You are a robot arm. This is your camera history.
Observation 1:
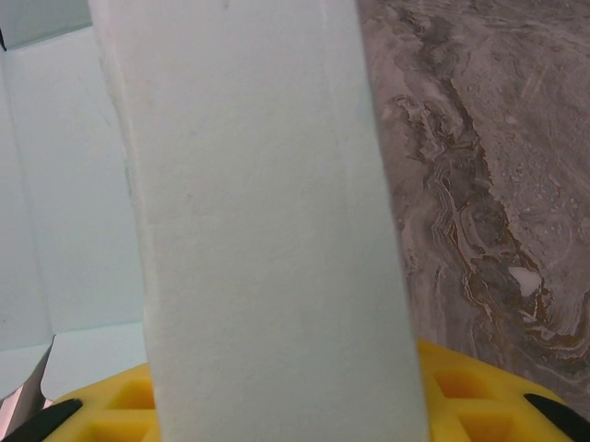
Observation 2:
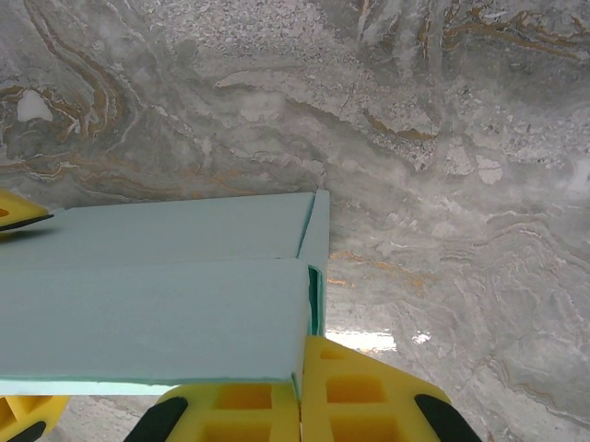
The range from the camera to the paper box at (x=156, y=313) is 8.0 centimeters.
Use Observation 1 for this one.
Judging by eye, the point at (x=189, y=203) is 4.6 centimeters from the camera.
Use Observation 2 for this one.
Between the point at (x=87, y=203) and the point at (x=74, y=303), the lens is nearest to the point at (x=74, y=303).
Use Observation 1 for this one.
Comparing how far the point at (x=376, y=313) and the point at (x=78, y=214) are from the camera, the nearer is the point at (x=376, y=313).
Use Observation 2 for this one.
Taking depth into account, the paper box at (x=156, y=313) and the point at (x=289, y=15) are 16.8 centimeters apart.
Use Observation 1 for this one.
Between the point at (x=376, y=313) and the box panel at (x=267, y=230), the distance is 1.9 centimeters.
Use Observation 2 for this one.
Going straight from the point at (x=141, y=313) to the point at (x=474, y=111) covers 18.1 centimeters.
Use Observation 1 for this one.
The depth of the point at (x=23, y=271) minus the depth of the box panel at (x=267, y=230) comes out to 12.7 centimeters.
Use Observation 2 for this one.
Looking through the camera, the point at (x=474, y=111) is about 18.4 centimeters away.
